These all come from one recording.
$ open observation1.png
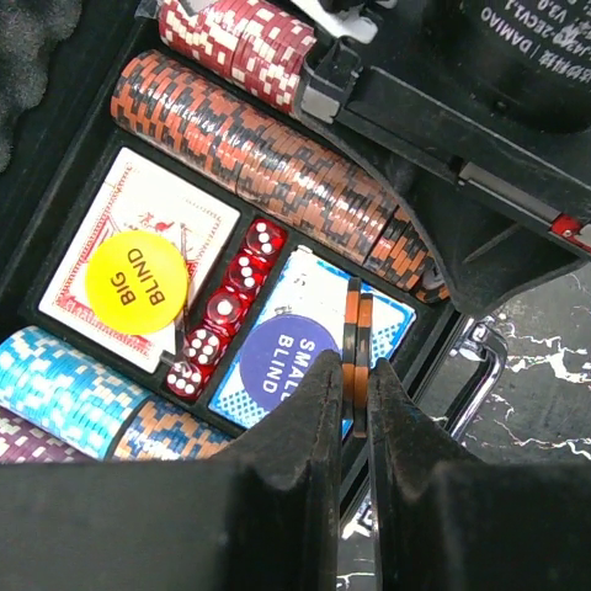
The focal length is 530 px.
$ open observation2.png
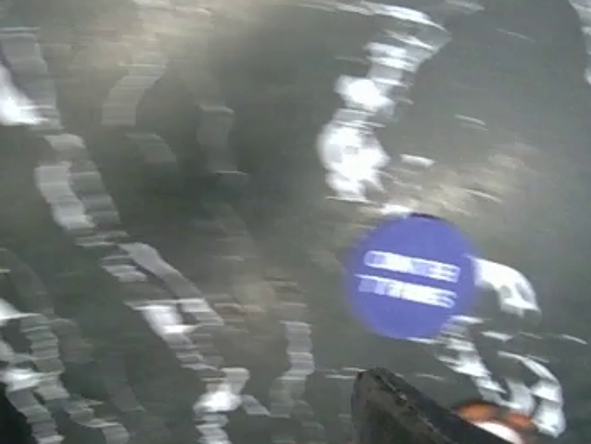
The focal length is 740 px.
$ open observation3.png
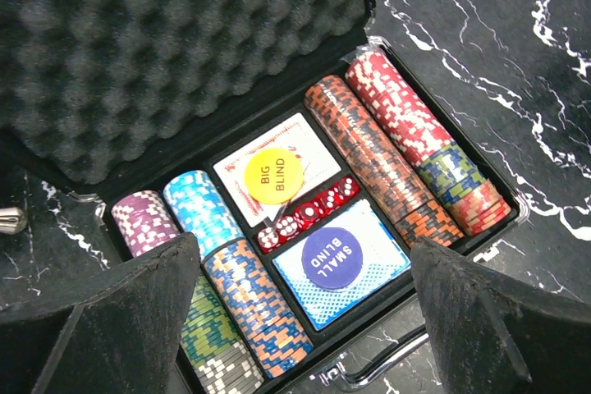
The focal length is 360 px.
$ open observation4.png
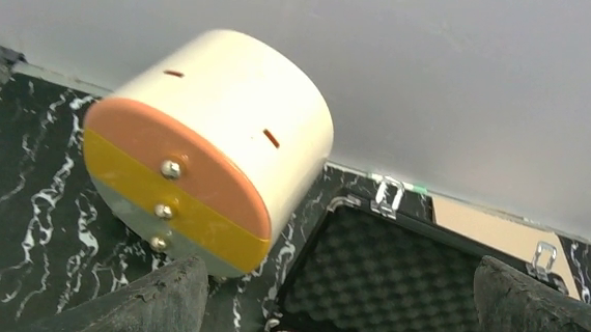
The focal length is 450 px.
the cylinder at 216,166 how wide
20.4 cm
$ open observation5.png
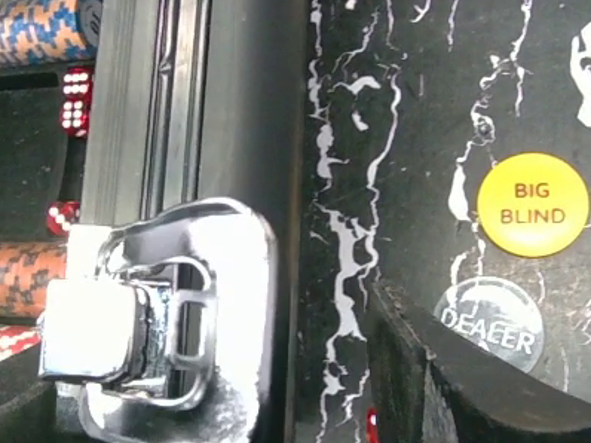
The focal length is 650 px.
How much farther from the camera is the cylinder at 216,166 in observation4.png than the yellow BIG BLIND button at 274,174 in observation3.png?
11.7 cm
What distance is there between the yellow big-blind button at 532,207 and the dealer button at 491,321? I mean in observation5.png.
5.6 cm
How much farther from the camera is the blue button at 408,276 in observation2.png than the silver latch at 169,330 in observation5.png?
17.8 cm
